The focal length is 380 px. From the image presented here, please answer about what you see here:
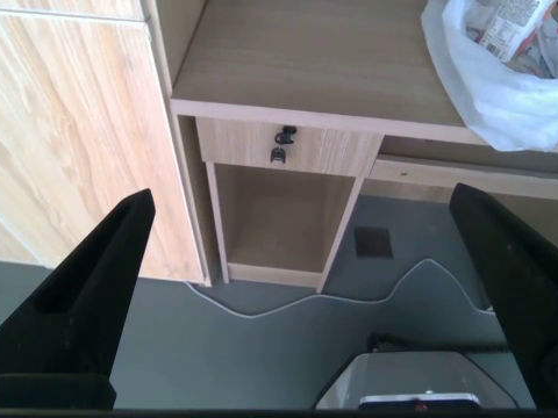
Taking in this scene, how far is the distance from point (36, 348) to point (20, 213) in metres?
0.743

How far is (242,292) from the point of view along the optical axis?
93.4cm

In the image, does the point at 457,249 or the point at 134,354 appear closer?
the point at 134,354

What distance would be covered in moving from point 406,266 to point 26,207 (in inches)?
34.26

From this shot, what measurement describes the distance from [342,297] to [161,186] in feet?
1.810

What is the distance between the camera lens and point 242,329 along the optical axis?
0.882 metres

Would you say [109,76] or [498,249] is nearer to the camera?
[498,249]

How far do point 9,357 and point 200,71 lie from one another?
473 millimetres

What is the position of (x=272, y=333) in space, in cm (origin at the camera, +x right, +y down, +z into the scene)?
(-1.5, 29.2, 87.9)

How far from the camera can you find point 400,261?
1.005m

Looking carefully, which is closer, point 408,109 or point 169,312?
point 408,109

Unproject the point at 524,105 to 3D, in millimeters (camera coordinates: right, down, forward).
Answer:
(266, -113, 420)

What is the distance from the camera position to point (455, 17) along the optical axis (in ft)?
1.613

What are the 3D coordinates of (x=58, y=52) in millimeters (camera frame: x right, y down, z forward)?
(-245, -174, 412)

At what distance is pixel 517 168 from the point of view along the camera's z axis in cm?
55.3

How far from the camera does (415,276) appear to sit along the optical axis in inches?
38.72

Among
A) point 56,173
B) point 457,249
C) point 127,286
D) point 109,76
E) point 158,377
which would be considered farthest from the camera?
point 457,249

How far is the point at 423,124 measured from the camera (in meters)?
0.467

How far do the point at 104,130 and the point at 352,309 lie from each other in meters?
0.689

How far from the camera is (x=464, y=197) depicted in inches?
5.06

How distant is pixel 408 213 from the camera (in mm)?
1097

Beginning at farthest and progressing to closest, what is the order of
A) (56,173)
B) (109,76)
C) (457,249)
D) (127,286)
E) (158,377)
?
(457,249) > (158,377) > (56,173) > (109,76) > (127,286)

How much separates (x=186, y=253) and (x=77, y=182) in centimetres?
25.4
